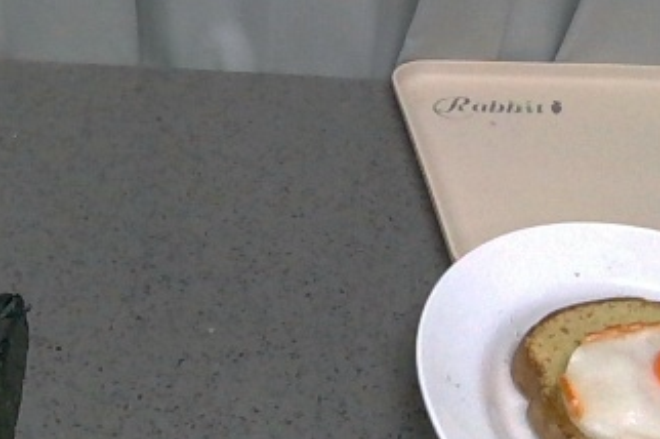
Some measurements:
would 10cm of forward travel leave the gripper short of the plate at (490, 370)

Yes

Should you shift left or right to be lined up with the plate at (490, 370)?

Right

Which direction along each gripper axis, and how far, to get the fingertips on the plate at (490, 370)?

Right: 8.6cm / down: 20.3cm / forward: 20.5cm

